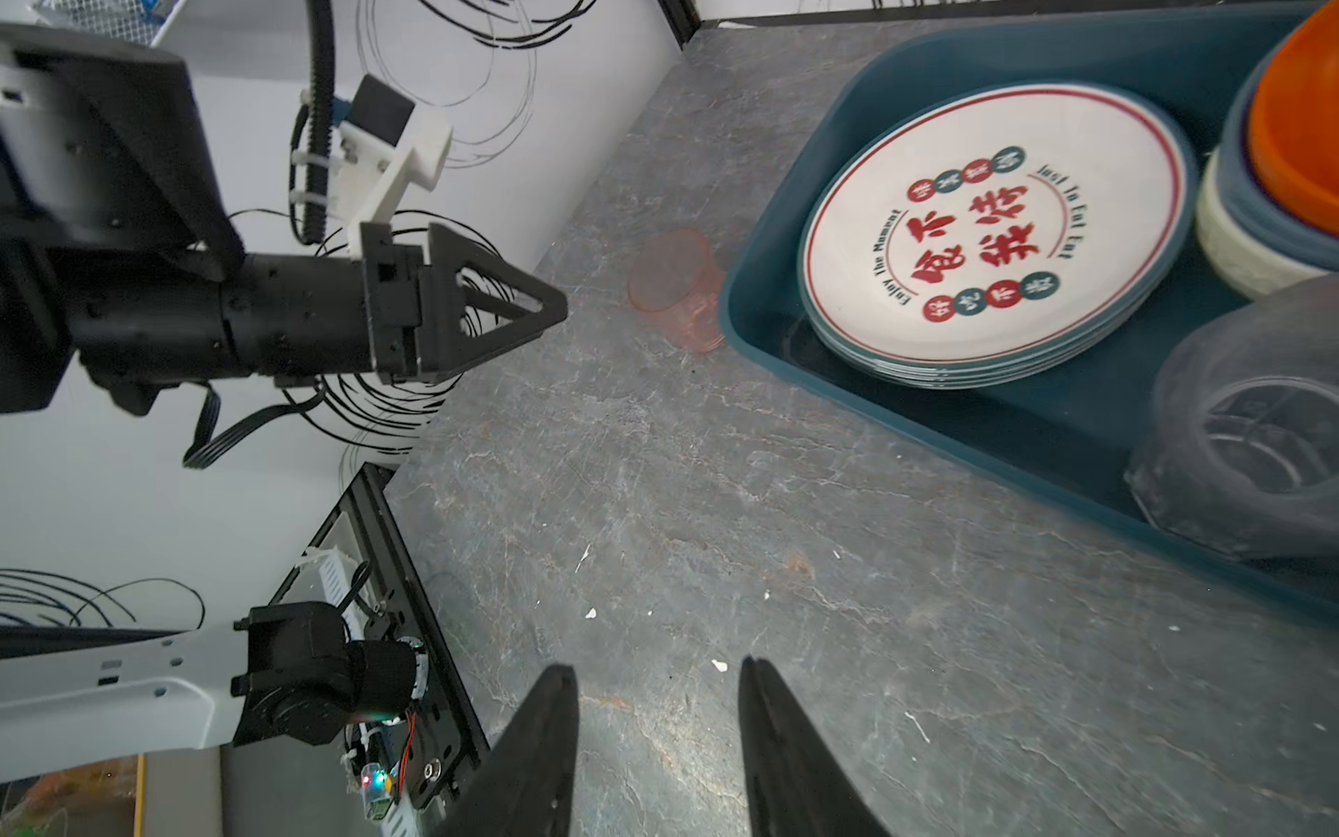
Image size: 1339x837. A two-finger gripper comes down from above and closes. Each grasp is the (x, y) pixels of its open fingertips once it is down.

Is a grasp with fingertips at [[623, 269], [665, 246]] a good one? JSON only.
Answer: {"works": false, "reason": "slips"}

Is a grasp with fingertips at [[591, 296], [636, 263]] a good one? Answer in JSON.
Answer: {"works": false, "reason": "misses"}

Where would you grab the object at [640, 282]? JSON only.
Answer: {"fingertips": [[626, 323], [669, 297]]}

